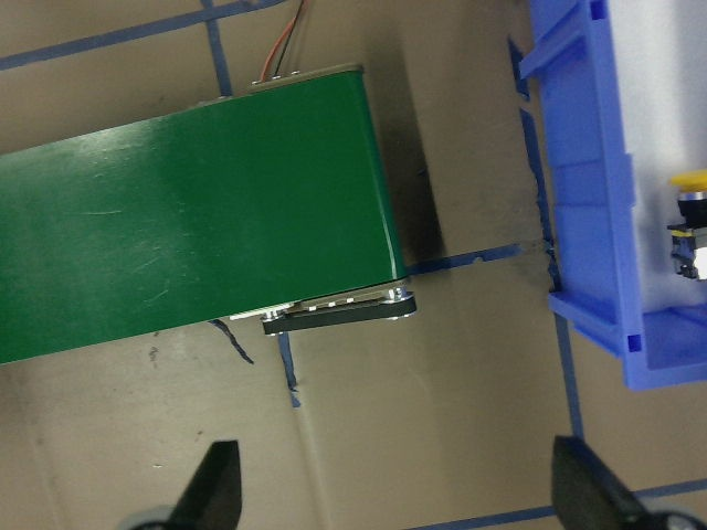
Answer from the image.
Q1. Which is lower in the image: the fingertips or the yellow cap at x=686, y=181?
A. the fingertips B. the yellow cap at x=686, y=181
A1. A.

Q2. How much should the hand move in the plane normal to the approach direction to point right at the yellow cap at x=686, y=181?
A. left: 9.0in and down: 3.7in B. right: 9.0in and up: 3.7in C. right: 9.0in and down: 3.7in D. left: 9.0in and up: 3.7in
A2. B.

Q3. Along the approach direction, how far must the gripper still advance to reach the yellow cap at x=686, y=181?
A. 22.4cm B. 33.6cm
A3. A.

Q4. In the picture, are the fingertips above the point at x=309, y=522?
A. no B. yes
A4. B.

